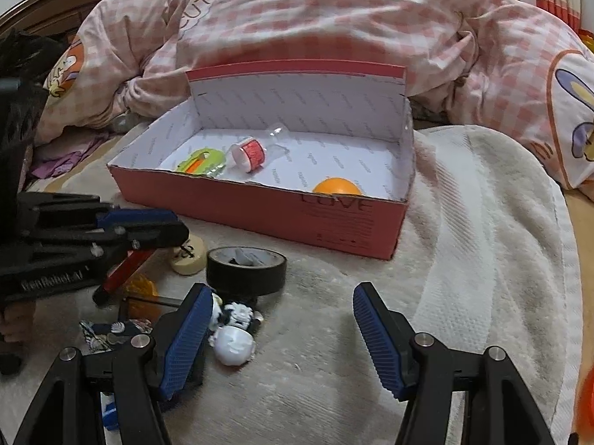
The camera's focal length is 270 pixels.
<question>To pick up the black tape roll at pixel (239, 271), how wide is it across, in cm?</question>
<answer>Probably around 4.5 cm.</answer>
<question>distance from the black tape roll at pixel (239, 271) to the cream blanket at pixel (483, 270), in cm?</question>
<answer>roughly 15.5 cm</answer>
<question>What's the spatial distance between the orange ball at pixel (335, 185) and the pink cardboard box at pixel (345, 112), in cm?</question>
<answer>Just about 14.3 cm.</answer>
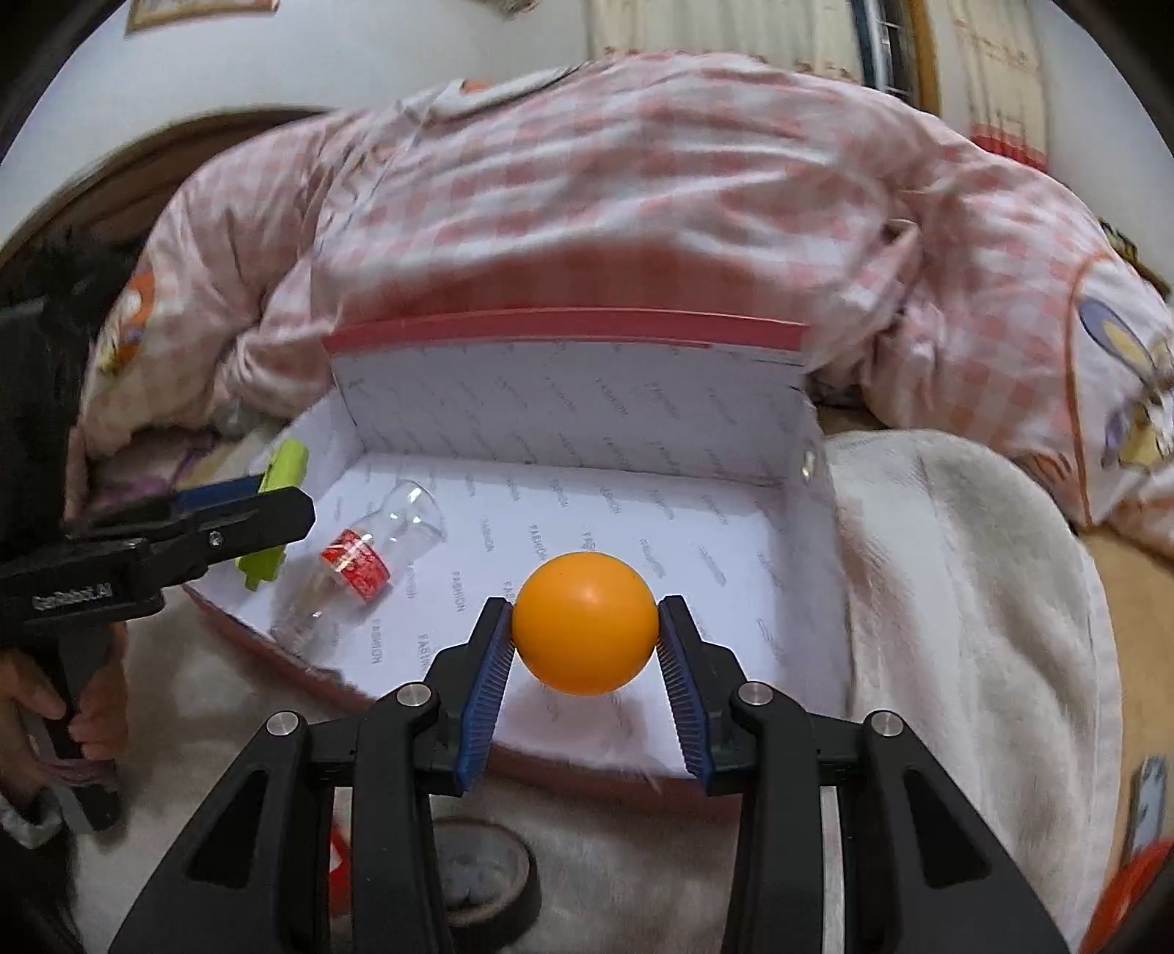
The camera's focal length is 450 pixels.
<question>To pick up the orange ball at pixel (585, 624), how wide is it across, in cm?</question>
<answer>Probably around 3.7 cm.</answer>
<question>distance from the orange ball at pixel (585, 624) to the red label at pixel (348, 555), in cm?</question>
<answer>roughly 12.6 cm</answer>
